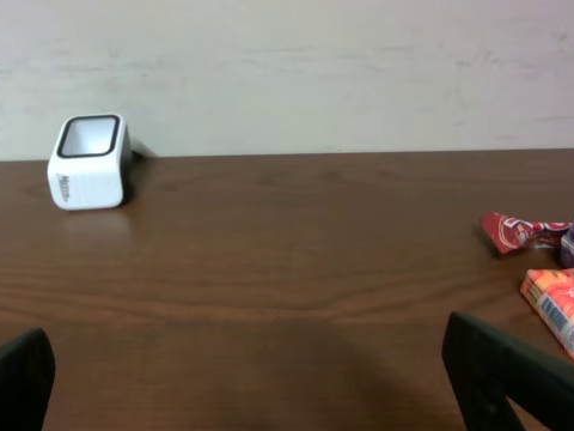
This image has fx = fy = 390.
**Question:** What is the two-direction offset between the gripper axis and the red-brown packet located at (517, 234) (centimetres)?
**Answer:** Right: 25.6 centimetres / down: 9.3 centimetres

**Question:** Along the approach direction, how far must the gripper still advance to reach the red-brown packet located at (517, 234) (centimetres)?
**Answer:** Approximately 24.6 centimetres

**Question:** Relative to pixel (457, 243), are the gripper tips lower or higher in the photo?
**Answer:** Lower

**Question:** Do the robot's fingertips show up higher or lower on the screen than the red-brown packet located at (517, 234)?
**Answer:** Lower

